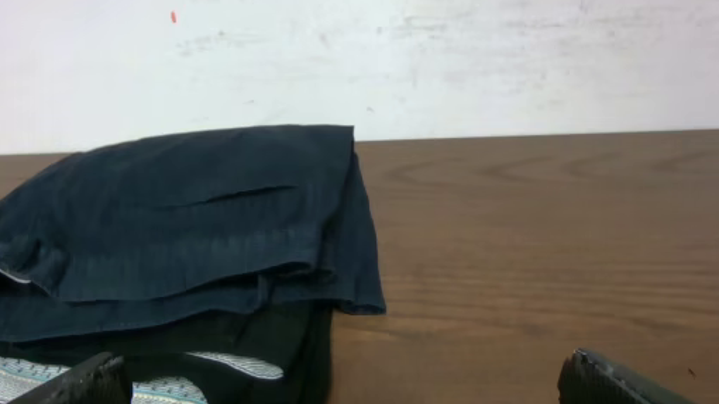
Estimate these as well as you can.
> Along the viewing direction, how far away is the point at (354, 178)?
41.0 cm
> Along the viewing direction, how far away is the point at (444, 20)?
53.7 cm
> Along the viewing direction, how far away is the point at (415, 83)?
57.3 cm
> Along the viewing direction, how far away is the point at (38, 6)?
51.3 cm
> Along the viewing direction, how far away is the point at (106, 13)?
51.9 cm
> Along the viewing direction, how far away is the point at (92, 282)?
27.5 cm
